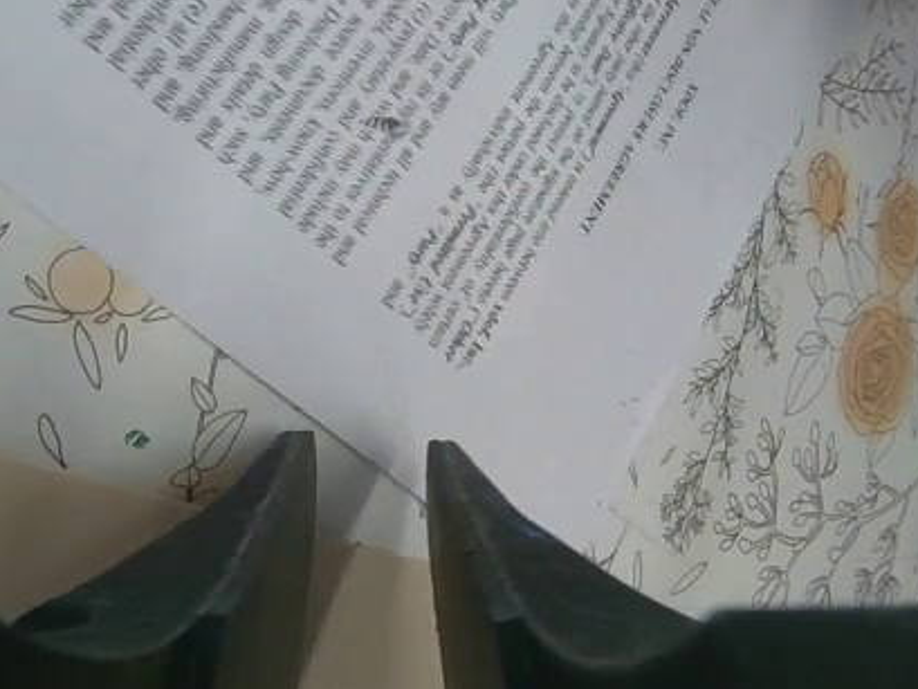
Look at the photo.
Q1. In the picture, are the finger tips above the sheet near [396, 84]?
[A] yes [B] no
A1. [B]

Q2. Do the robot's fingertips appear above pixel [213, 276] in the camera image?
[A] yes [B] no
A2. [B]

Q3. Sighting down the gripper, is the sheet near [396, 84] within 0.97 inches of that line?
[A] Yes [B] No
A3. [B]

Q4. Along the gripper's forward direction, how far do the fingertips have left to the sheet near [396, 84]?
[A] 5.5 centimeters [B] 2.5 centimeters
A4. [A]

